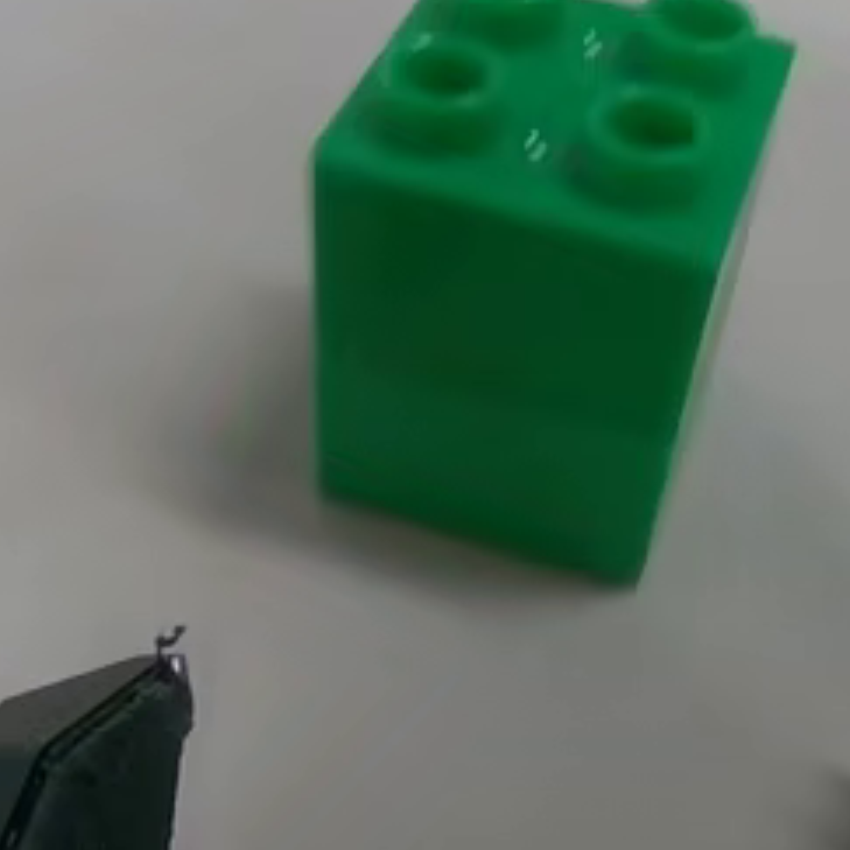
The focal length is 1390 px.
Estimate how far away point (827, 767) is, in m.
0.11
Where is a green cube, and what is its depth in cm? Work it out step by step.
Location: (550, 250)
Edges: (312, 187), (719, 304)
Span in pixels = sqrt((719 - 312)**2 + (304 - 187)**2) = 423 px
Physical span ~ 3.1 cm
Distance from the camera = focal length * physical span / span in pixels = 1390 * 3.1 / 423 = 10.2 cm
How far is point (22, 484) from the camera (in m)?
0.13
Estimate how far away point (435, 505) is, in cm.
12.1
